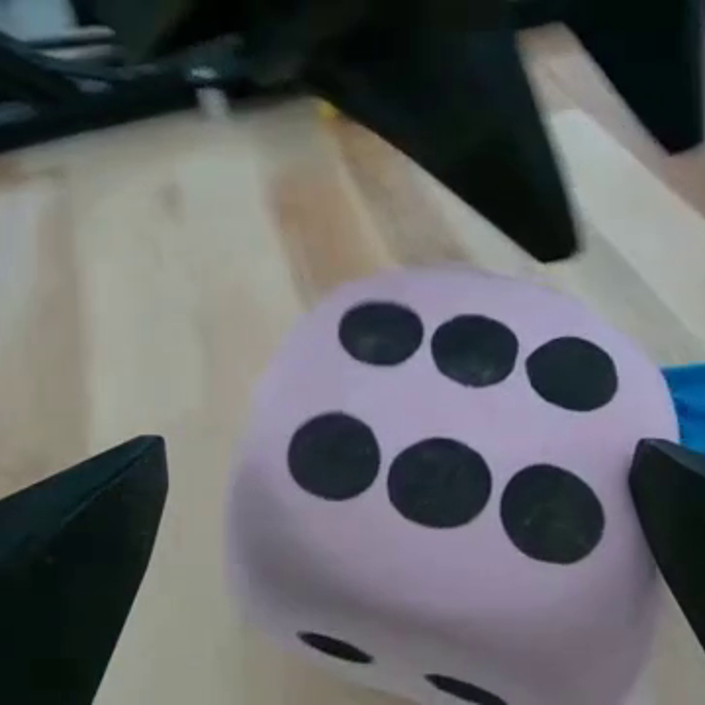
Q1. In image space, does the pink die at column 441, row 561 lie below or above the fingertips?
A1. Below.

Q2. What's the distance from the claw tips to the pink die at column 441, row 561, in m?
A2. 0.017 m.

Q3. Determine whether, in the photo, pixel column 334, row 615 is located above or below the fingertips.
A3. Below.

